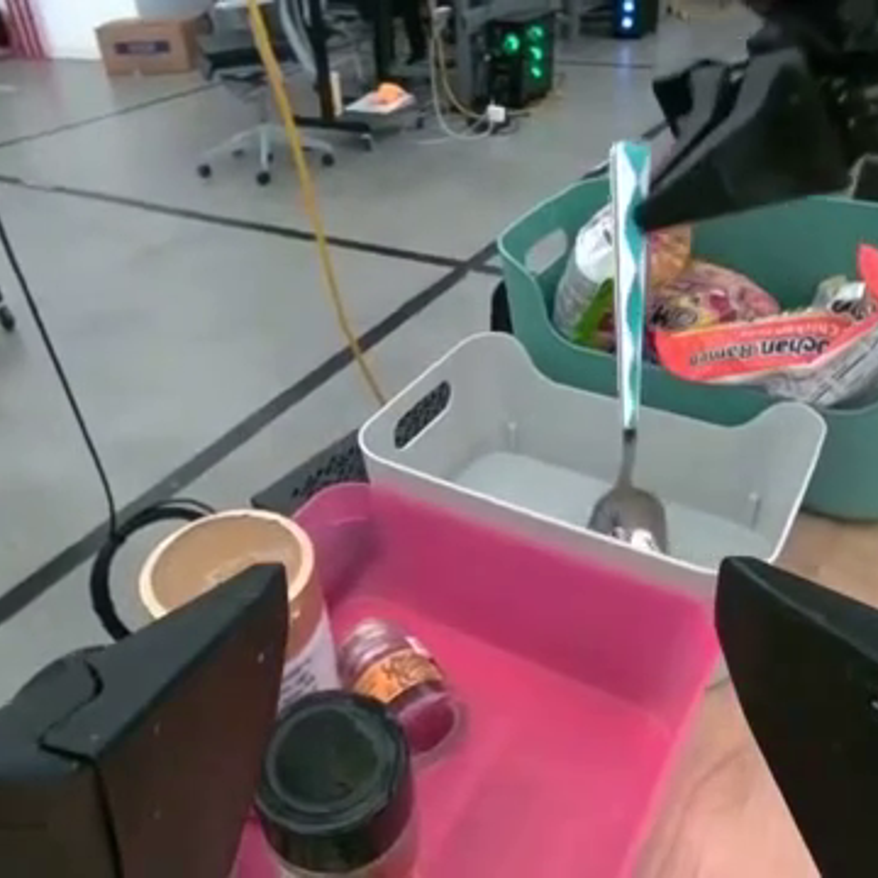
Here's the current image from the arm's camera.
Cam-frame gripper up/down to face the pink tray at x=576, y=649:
down
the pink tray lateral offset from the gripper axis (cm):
5.6 right
